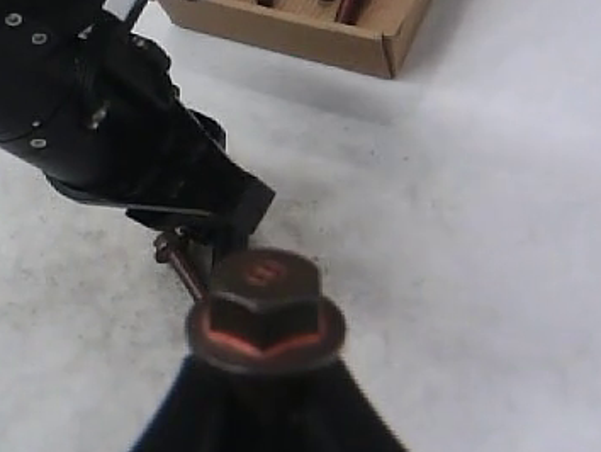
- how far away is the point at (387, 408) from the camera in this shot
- 0.389 meters
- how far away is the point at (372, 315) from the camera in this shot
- 0.409 meters
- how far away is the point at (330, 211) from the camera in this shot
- 0.437 meters
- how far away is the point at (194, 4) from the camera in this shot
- 0.478 meters
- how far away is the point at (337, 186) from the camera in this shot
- 0.443 meters
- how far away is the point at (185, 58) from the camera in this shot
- 0.501 meters
